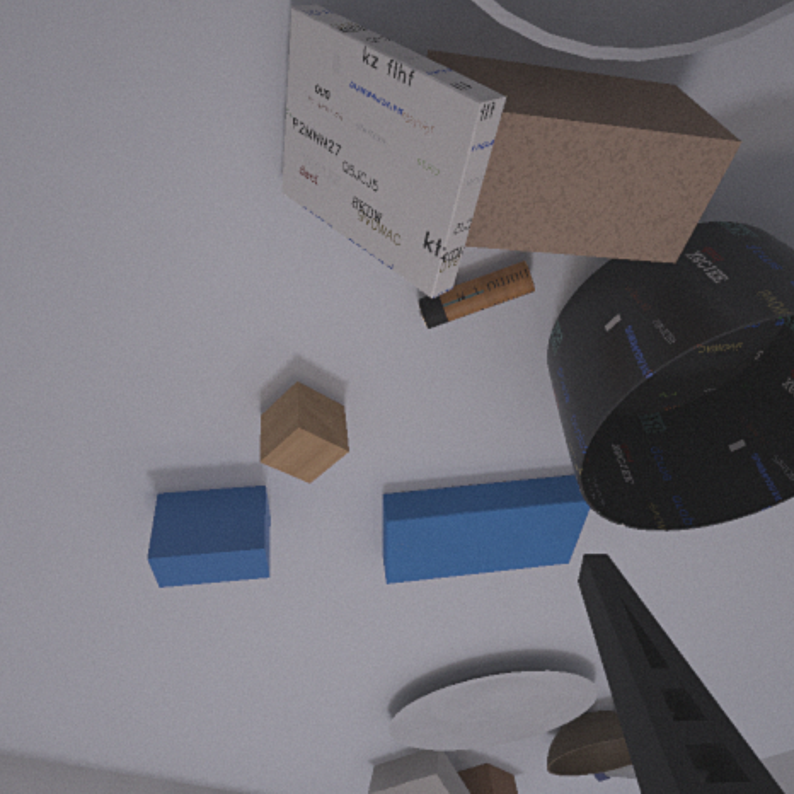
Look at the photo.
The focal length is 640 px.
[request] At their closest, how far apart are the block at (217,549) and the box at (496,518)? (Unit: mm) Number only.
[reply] 69
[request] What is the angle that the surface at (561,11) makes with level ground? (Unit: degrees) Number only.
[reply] 72
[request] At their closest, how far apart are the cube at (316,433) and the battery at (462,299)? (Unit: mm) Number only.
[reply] 69
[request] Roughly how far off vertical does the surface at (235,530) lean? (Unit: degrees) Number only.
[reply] 0
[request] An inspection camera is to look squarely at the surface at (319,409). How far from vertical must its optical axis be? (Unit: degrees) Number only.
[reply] 90
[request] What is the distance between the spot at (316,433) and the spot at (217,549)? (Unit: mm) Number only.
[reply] 95
